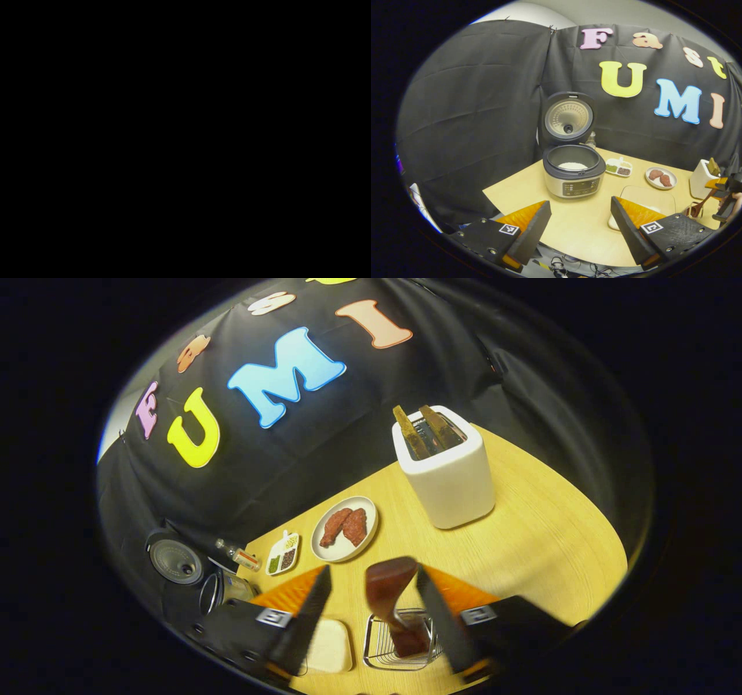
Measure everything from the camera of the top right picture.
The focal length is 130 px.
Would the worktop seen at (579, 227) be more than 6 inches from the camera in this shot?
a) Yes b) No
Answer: a
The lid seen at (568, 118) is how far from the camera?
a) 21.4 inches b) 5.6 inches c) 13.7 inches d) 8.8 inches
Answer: a
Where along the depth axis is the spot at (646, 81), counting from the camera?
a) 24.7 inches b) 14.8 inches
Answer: a
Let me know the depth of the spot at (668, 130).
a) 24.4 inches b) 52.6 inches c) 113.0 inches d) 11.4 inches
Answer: a
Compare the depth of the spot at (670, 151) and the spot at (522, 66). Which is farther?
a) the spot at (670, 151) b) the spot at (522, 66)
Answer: b
